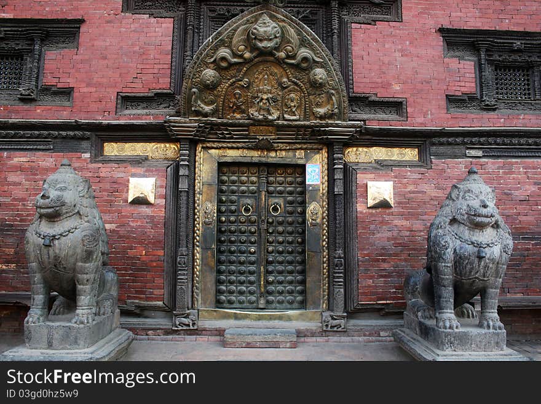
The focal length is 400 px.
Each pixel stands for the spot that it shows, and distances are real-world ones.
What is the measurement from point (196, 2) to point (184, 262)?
432cm

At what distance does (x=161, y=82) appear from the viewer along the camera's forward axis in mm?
6469

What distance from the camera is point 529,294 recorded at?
6.27 metres

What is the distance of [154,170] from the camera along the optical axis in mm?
6254

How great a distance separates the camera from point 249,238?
6.41 metres

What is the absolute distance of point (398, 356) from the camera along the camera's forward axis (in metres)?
5.27

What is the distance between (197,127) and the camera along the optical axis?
6.17 m

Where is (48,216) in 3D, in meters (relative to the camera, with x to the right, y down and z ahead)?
(-2.44, 0.16, 4.39)

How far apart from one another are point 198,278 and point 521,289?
5048mm

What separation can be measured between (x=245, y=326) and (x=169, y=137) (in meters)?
3.15

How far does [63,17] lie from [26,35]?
2.23 feet

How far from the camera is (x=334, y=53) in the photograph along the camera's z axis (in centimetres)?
656

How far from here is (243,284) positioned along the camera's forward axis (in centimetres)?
634

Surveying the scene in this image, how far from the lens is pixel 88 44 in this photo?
6578mm

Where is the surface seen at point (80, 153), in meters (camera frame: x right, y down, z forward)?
(-3.00, -0.77, 6.30)

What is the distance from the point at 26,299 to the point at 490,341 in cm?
622

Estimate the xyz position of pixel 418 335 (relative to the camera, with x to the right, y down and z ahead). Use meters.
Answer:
(1.84, 1.66, 4.95)

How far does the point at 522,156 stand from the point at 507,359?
368 cm
